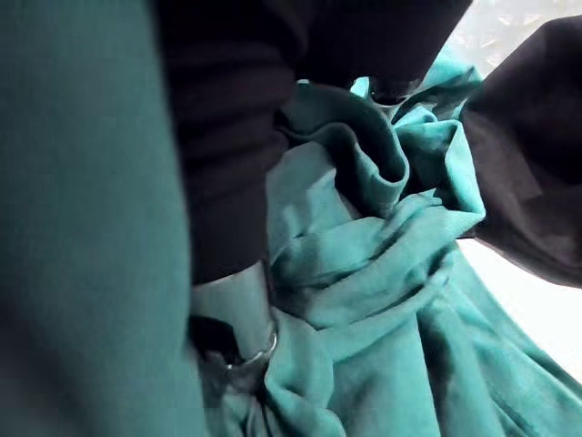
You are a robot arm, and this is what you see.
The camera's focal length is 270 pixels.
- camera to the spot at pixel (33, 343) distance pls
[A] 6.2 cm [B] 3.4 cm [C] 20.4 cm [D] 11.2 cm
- [A]
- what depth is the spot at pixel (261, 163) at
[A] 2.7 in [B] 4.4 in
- [A]
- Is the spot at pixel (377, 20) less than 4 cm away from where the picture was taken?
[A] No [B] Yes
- [A]
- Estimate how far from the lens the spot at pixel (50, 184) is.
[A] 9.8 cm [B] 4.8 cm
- [B]
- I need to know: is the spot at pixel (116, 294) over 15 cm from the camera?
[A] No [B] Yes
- [A]
